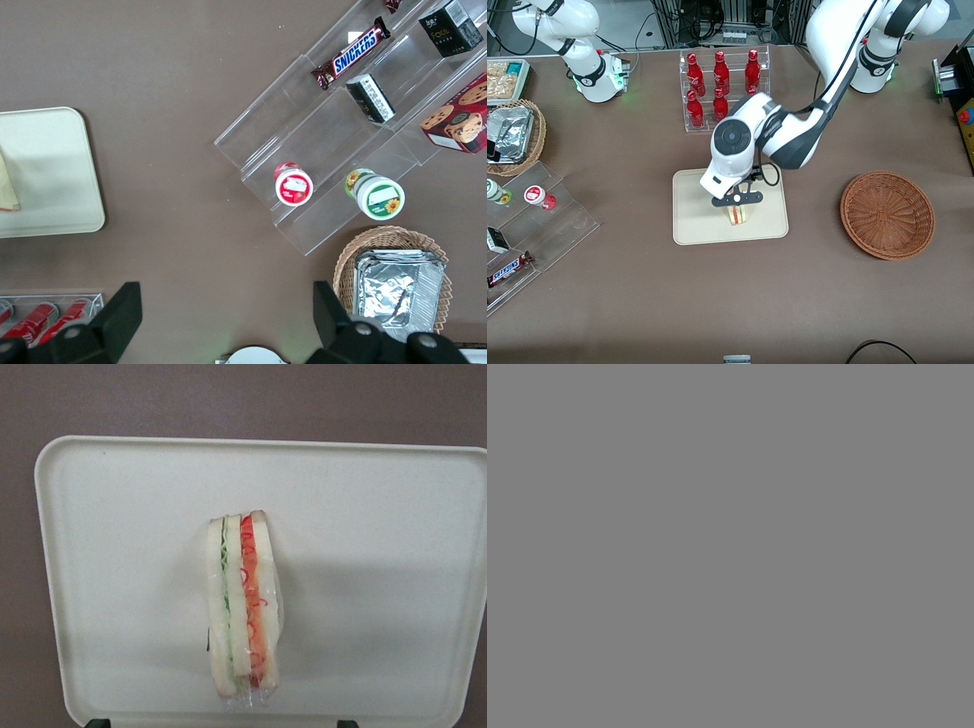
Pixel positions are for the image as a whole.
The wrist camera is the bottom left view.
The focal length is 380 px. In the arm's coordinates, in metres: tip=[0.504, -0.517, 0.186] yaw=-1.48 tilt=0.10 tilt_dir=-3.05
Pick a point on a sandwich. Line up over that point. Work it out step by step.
Sandwich: pixel (244, 609)
Where the gripper would land: (236, 644)
Gap right in the image ≈ 0.005 m
Gap up in the image ≈ 0.020 m
Image right, in the arm's axes = (cos(yaw), sin(yaw)) = (cos(-1.48), sin(-1.48)) = (0.091, -0.996)
Image up, in the arm's axes = (-sin(yaw), cos(yaw)) = (0.996, 0.091)
Move = gap right · image right + gap up · image up = 0.005 · (0.091, -0.996) + 0.020 · (0.996, 0.091) = (0.020, -0.003) m
New position = tip + move = (0.504, -0.517) + (0.020, -0.003) = (0.524, -0.520) m
Distance to move = √(0.020² + (-0.003)²) = 0.02022 m
Lined up before the move (within 0.02 m)? 0.02022 ≥ 0.02, so no
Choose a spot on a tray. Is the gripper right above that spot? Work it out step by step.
Tray: pixel (381, 490)
Where the gripper would land: (236, 644)
Gap right in the image ≈ 0.117 m
Gap up in the image ≈ 0.099 m
Image right, in the arm's axes = (cos(yaw), sin(yaw)) = (cos(-1.48), sin(-1.48)) = (0.091, -0.996)
Image up, in the arm's axes = (-sin(yaw), cos(yaw)) = (0.996, 0.091)
Move = gap right · image right + gap up · image up = 0.117 · (0.091, -0.996) + 0.099 · (0.996, 0.091) = (0.109, -0.108) m
New position = tip + move = (0.504, -0.517) + (0.109, -0.108) = (0.613, -0.625) m
Distance to move = √(0.109² + (-0.108)²) = 0.153 m
Lined up (within 0.02 m)? 0.153 ≥ 0.02, so no
